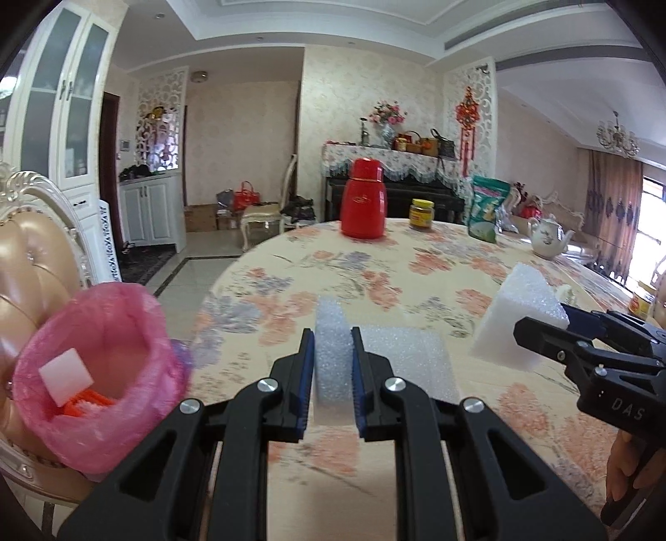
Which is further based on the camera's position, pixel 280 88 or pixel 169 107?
pixel 280 88

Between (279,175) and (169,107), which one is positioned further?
(279,175)

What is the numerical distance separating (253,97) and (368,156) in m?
2.399

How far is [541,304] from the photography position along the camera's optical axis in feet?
0.408

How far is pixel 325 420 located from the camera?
10.1 cm

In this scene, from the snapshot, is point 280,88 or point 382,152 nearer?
point 382,152

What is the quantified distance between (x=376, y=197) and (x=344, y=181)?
1776 mm

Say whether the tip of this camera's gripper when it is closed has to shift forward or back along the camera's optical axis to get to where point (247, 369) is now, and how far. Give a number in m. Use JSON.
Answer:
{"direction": "forward", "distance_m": 0.119}

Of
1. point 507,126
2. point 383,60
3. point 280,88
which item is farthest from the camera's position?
point 280,88

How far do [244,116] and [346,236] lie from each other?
12.275 ft

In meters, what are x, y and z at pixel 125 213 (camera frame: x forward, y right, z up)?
(2.355, -2.574, 0.753)

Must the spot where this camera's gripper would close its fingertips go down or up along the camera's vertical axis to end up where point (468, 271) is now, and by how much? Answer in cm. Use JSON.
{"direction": "up", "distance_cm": 4.1}

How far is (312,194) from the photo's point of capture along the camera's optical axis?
271.7 cm

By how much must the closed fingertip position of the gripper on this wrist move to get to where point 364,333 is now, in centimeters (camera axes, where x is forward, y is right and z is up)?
(0.2, 1.7, 0.3)

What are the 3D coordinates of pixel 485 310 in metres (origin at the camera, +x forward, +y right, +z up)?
(0.385, 0.263, -0.063)

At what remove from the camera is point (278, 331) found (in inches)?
12.51

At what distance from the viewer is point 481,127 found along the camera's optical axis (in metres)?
2.023

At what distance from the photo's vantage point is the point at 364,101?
2.404 meters

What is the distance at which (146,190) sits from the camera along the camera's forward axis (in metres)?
2.342

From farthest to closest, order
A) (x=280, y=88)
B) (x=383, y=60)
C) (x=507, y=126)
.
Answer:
(x=280, y=88) → (x=507, y=126) → (x=383, y=60)

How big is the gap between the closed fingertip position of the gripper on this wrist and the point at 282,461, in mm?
118

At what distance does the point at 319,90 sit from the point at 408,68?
1.184m

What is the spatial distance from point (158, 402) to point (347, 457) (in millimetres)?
171

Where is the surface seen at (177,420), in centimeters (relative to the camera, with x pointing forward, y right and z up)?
(5.6, -4.5, -4.3)

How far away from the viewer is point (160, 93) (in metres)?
2.107

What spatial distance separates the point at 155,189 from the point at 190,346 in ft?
9.954

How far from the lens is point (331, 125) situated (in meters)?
2.474
